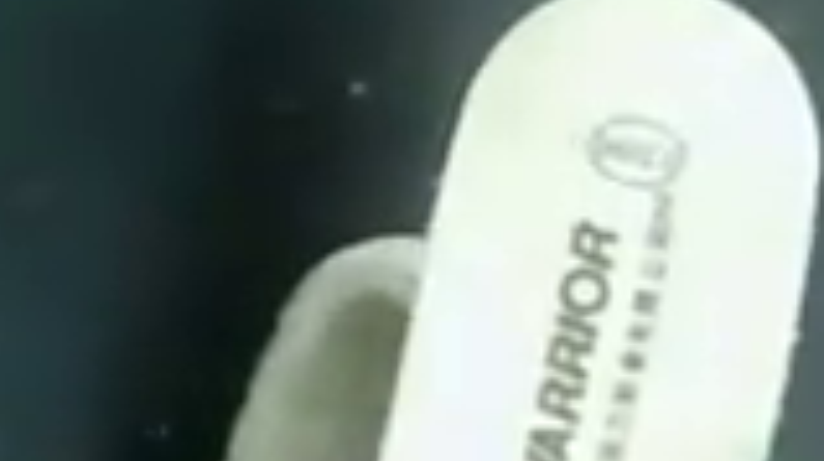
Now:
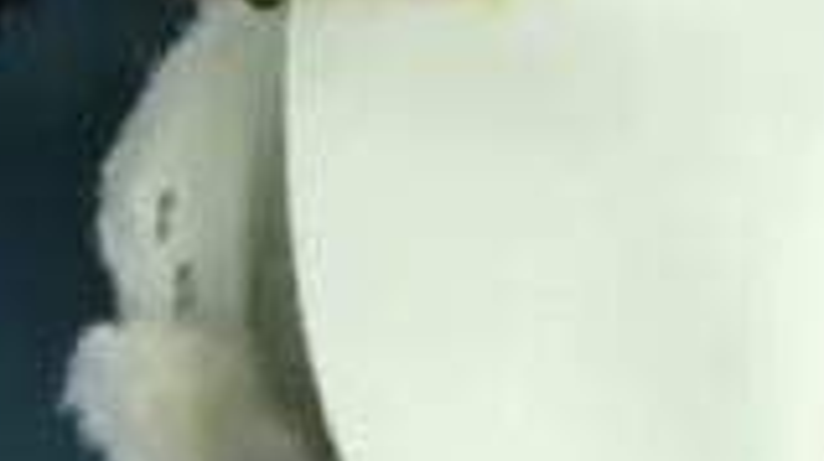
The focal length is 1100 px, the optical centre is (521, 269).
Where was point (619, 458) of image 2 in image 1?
out of view
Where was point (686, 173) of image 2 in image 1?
out of view
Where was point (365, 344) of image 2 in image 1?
out of view
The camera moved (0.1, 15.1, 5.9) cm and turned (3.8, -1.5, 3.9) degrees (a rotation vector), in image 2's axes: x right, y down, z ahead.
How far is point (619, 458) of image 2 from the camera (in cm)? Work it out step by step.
Match in image 1: out of view, so can't triangulate
Estimated depth ~ 14.0 cm
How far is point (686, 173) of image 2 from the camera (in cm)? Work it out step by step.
Match in image 1: out of view, so can't triangulate
Estimated depth ~ 14.0 cm
